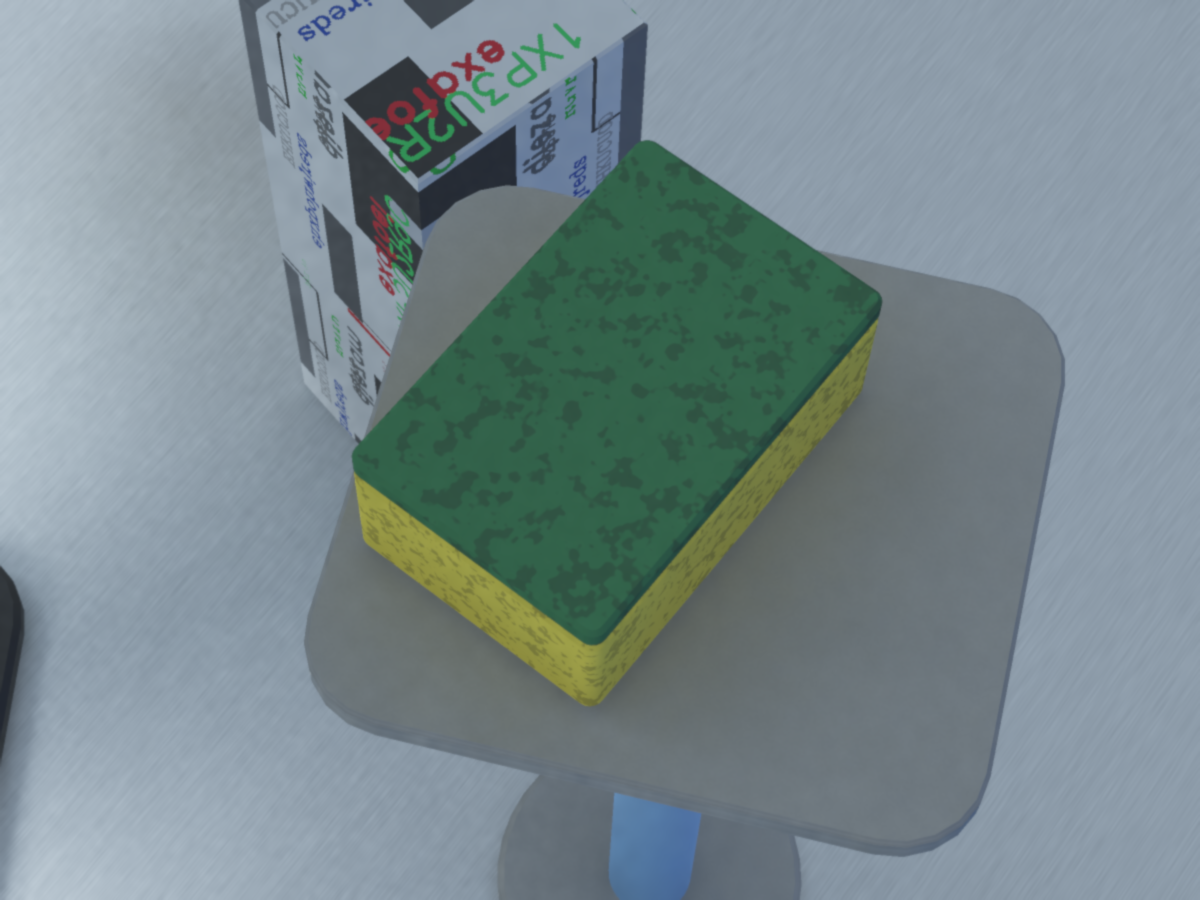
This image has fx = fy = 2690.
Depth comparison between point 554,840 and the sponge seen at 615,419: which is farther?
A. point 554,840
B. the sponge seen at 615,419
A
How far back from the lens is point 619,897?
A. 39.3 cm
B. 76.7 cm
B
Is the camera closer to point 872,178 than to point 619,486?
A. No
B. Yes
A
